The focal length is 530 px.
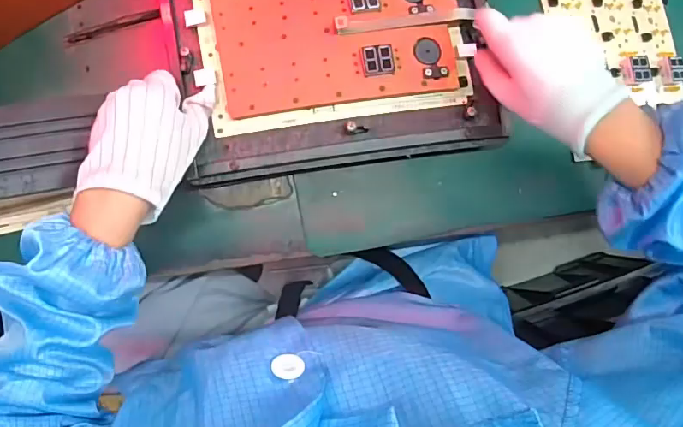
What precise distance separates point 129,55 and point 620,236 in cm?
43.5

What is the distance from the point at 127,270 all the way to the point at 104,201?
0.048 m

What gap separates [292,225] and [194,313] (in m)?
0.185

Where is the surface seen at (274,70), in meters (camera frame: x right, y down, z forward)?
(-0.049, -0.113, 0.404)

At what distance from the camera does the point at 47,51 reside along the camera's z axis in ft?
1.478

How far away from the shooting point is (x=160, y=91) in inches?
13.60

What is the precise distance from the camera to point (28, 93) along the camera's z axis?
1.458 feet

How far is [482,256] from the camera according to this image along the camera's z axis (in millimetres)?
609

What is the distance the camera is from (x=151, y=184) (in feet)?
1.093

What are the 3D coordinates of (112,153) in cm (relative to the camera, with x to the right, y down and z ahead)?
(-15.2, -4.2, 32.9)

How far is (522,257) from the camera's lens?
124.4cm

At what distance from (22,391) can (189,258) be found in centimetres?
19.9

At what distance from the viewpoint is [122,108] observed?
1.099 ft

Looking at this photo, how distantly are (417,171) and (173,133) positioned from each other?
0.673 ft

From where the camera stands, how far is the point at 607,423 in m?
0.227

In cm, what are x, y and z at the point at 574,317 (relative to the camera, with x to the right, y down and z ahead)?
(42.4, 16.9, 86.1)

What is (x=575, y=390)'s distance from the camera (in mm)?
256
